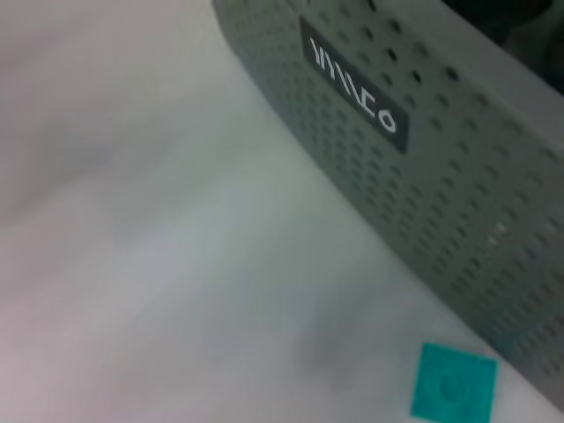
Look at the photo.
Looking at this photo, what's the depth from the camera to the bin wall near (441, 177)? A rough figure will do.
The distance between the lens and the bin wall near (441, 177) is 17 cm.

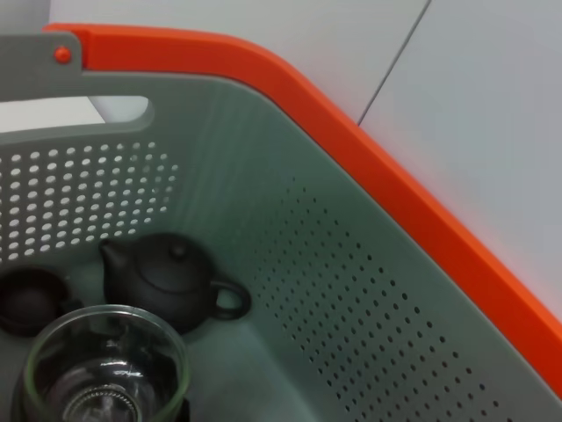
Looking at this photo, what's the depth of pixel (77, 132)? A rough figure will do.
The distance between the lens and pixel (77, 132) is 31 cm.

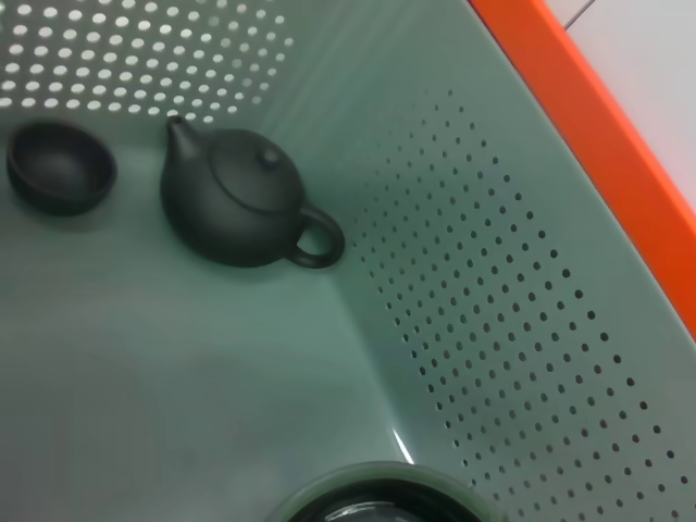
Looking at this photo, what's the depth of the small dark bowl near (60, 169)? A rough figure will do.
The distance between the lens and the small dark bowl near (60, 169) is 32 cm.

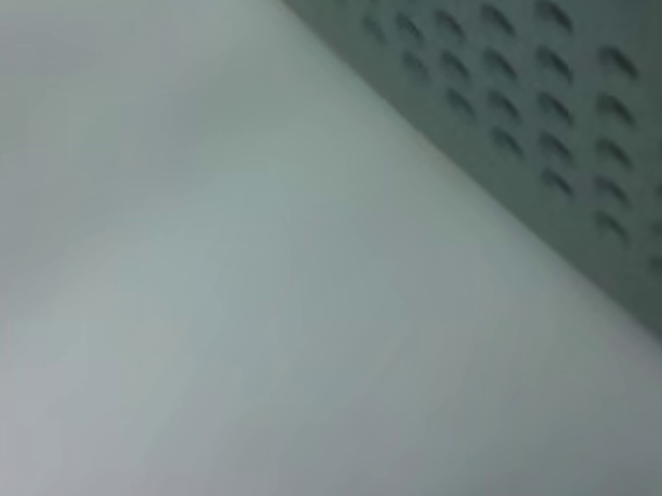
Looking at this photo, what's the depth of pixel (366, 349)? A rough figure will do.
The distance between the lens and pixel (366, 349) is 24 cm.

